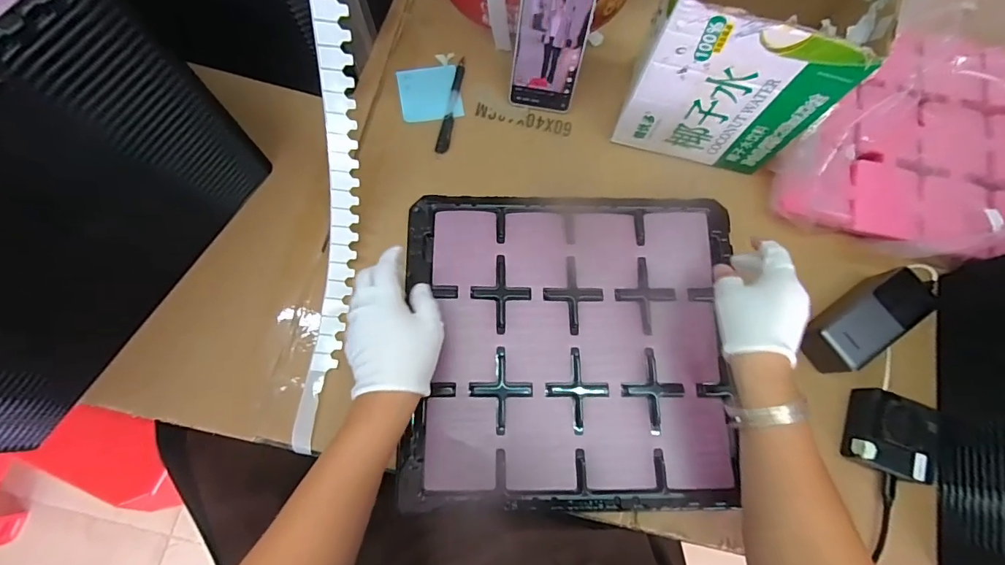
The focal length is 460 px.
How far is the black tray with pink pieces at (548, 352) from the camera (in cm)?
49.6
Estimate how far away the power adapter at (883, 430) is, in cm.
46.5
